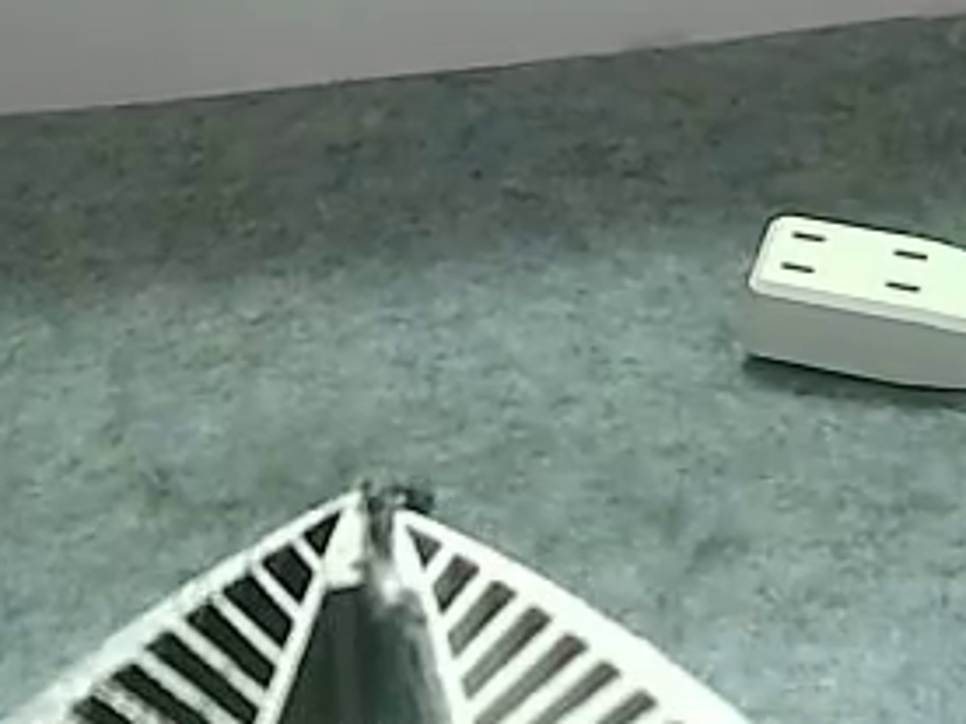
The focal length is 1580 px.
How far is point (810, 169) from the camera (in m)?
0.404
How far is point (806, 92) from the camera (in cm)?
43.5
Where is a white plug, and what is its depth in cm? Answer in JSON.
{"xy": [838, 299], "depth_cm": 32.5}
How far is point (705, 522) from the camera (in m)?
0.306
